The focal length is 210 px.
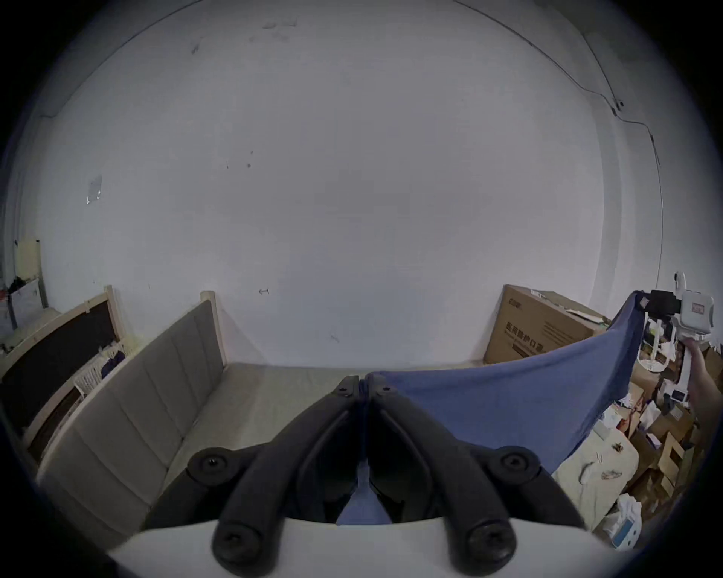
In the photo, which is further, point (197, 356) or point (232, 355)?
point (232, 355)

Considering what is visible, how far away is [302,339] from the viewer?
990 mm

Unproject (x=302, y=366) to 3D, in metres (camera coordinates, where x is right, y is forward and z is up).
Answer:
(-0.306, 1.027, -0.393)

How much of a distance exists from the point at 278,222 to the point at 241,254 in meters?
0.220

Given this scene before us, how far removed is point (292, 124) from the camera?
2.278ft

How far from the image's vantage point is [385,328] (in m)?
1.025

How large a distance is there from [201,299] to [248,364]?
0.409 meters

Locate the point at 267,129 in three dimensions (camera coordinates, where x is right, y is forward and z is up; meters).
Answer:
(-0.400, 0.684, 0.681)

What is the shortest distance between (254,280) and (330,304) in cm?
36.1

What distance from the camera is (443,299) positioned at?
1.021 metres

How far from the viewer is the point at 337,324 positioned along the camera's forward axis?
3.237 feet

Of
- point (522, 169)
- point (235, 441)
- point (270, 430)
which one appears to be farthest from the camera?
point (522, 169)

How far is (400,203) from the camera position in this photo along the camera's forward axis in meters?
0.858

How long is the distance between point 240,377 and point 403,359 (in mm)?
841

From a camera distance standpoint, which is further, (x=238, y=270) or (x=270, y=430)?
(x=238, y=270)

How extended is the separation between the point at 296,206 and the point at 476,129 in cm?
95.2

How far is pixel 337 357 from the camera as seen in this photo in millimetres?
1041

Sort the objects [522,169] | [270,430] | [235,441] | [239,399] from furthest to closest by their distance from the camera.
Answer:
[522,169] → [239,399] → [270,430] → [235,441]

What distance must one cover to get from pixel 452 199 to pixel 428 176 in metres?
0.155

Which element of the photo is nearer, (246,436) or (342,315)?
(246,436)

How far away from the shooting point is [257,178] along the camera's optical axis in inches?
29.46

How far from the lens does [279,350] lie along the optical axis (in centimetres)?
99.1

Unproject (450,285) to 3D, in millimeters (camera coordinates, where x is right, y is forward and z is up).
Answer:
(438, 1002, 21)
